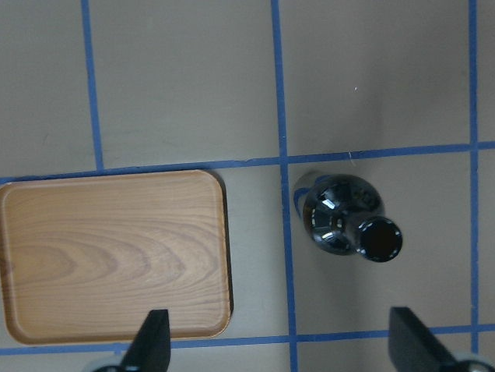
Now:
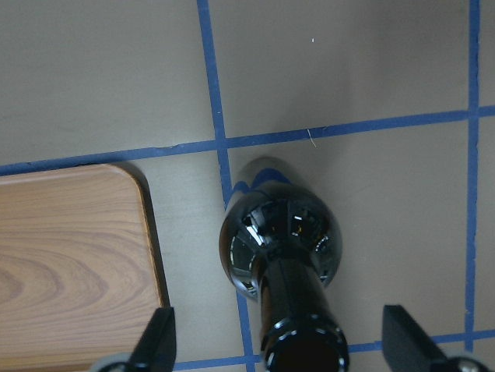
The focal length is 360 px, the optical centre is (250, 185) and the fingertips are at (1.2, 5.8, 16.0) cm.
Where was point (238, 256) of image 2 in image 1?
[318, 220]
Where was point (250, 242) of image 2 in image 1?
[325, 209]
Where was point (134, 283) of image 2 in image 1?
[206, 266]
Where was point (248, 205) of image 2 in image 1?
[320, 189]
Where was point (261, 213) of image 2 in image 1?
[331, 191]
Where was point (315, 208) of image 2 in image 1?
[369, 189]
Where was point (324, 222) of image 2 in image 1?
[376, 199]
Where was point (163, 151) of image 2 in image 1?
[239, 163]
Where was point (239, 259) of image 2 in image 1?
[319, 221]
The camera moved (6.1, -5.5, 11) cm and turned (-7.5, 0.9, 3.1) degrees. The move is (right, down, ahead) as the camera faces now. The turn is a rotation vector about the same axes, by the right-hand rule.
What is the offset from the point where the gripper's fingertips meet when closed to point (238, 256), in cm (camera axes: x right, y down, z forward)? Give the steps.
Match in image 1: (318, 220)
Lens distortion: small
Corrected for the turn = (318, 220) rotated by (7.5, -0.9, -3.1) degrees = (312, 169)
Disparity in y = 169 - 256 = -87 px
Pixels from centre = 169 - 185 = -16 px
Depth = (focal length · move down - pixels from centre · move ahead) / disparity = (360 · (-5.5) - (-16) · 11) / (-87) = (-1980 - (-176)) / (-87) = -1804 / (-87) = 20.7 cm
Right of the camera = (x - centre x) · depth / focal length = (238 - 250) · 20.7 / 360 = -0.7 cm
Down from the camera = (y - centre y) · depth / focal length = (256 - 185) · 20.7 / 360 = 4.1 cm
Offset = (right, down, depth) - fingertips = (-0.7, 4.1, 20.7) - (1.2, 5.8, 16.0) = (-1.9, -1.7, 4.7) cm
Between the fingers? no
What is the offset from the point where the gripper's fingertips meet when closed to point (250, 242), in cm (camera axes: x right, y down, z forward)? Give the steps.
Match in image 1: (325, 209)
Lens distortion: small
Corrected for the turn = (325, 209) rotated by (7.5, -0.9, -3.1) degrees = (319, 158)
Disparity in y = 158 - 242 = -84 px
Pixels from centre = 158 - 185 = -27 px
Depth = (focal length · move down - pixels from centre · move ahead) / disparity = (360 · (-5.5) - (-27) · 11) / (-84) = (-1980 - (-297)) / (-84) = -1683 / (-84) = 20.0 cm
Right of the camera = (x - centre x) · depth / focal length = (250 - 250) · 20.0 / 360 = 0.0 cm
Down from the camera = (y - centre y) · depth / focal length = (242 - 185) · 20.0 / 360 = 3.2 cm
Offset = (right, down, depth) - fingertips = (0.0, 3.2, 20.0) - (1.2, 5.8, 16.0) = (-1.2, -2.6, 4.0) cm
Between the fingers? no
